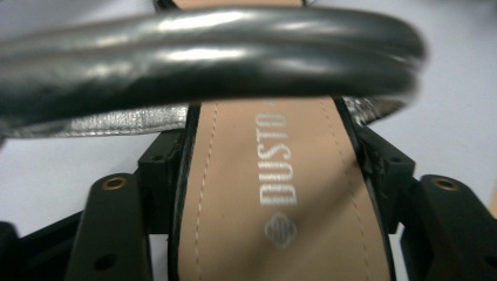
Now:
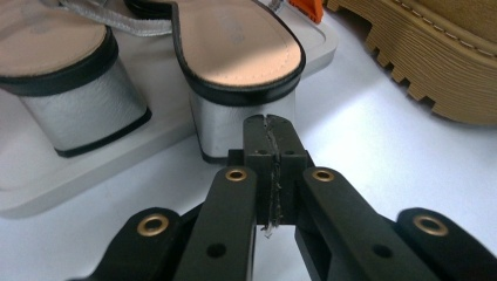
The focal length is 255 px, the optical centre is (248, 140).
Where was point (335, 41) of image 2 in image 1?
out of view
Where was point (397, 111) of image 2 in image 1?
out of view
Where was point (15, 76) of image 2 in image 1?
out of view
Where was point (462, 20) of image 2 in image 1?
out of view
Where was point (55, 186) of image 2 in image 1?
out of view
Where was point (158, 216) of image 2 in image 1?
on the gripper
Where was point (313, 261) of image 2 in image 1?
on the gripper
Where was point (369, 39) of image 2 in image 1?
out of view
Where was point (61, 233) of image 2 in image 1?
out of view
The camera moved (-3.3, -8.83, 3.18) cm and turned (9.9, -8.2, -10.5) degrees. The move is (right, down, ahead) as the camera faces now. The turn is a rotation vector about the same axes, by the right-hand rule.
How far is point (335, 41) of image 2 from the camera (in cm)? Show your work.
In image 1: out of view, so can't triangulate
Estimated depth ≈ 19.2 cm
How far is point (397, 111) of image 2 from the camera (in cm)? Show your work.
In image 1: out of view, so can't triangulate
Estimated depth ≈ 17.3 cm
